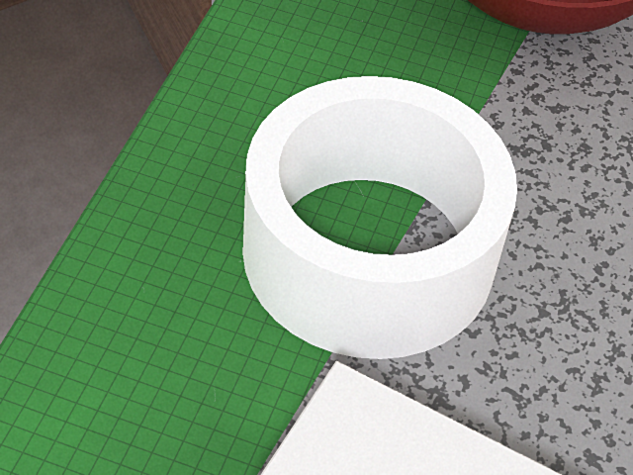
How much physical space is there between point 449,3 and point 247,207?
0.189m

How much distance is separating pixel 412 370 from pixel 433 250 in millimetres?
52

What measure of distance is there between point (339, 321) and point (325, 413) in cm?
5.5

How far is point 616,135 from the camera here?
1.853 feet

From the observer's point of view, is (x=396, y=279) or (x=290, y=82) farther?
(x=290, y=82)

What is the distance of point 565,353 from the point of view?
1.614 feet

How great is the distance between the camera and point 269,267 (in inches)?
18.65

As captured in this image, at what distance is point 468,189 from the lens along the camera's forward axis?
50.3cm

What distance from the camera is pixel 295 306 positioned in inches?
18.71

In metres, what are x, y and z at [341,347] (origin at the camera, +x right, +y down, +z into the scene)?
(0.009, 0.041, 0.482)

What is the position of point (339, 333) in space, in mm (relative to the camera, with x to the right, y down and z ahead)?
(8, 35, 475)

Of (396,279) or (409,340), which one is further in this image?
(409,340)

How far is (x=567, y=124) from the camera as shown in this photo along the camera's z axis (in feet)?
1.860

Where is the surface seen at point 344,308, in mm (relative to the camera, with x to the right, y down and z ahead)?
(10, 25, 462)

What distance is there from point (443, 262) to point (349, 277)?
34mm

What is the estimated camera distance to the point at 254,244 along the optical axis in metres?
0.479

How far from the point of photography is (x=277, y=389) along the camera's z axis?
0.474 metres

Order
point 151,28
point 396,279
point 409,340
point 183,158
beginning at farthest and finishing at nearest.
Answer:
point 151,28, point 183,158, point 409,340, point 396,279

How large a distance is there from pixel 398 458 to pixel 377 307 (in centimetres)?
6.5

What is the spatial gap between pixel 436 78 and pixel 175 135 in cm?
12.0

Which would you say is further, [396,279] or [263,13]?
[263,13]

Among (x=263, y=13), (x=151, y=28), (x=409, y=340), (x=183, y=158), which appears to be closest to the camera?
(x=409, y=340)

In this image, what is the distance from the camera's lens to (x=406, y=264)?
452 mm
